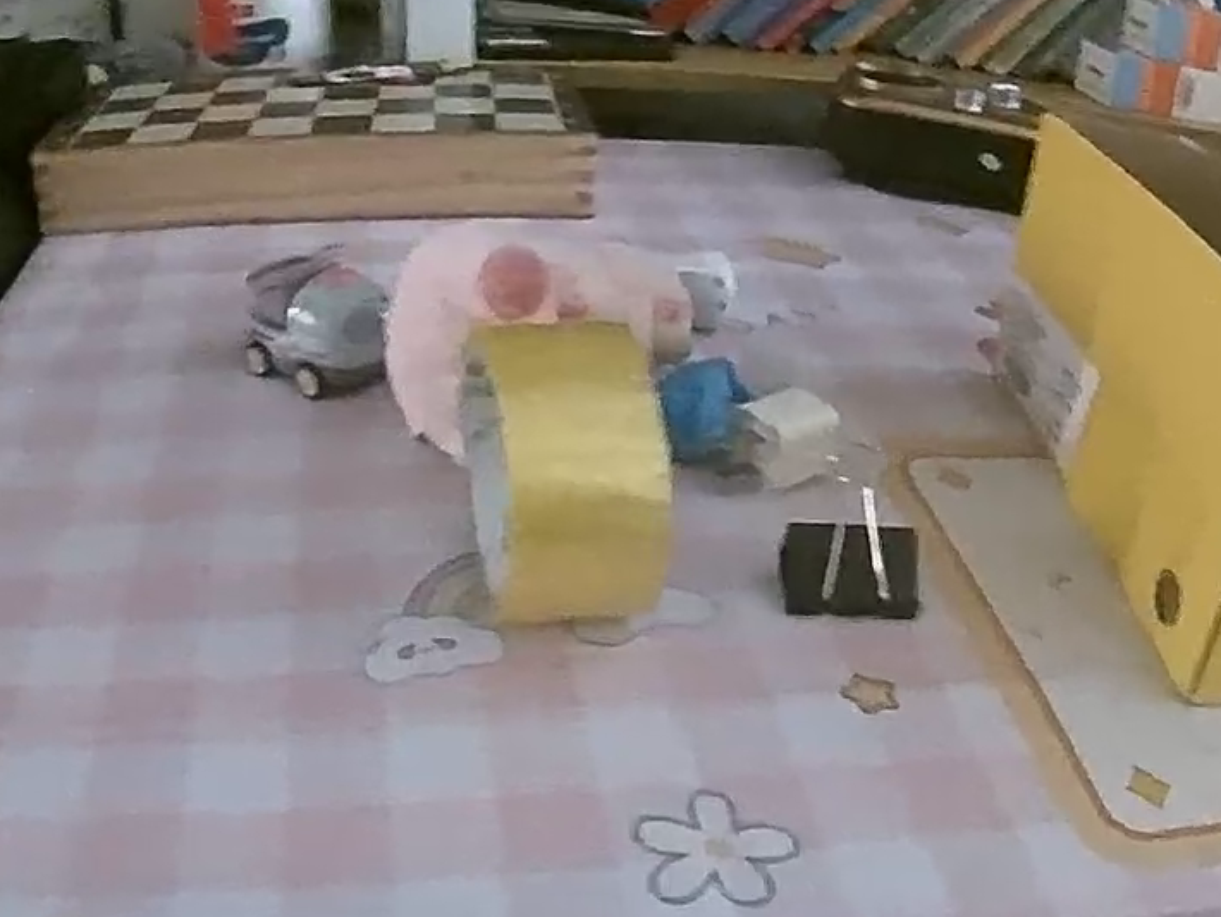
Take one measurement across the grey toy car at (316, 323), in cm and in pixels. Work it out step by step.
Physical size ≈ 5.5 cm
Opposite edges: (314, 398), (318, 253)
Apparent size = √((318 - 314)² + (398 - 253)²) = 145 px
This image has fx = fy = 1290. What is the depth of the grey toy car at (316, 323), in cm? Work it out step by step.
Depth = focal length × physical size / apparent size = 1290 × 5.5 / 145 = 48.9 cm
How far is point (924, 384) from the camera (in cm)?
49.9
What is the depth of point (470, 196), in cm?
61.3
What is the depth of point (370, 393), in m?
0.476
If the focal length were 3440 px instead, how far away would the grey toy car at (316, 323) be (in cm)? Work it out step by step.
Depth = focal length × physical size / apparent size = 3440 × 5.5 / 145 = 130.5 cm
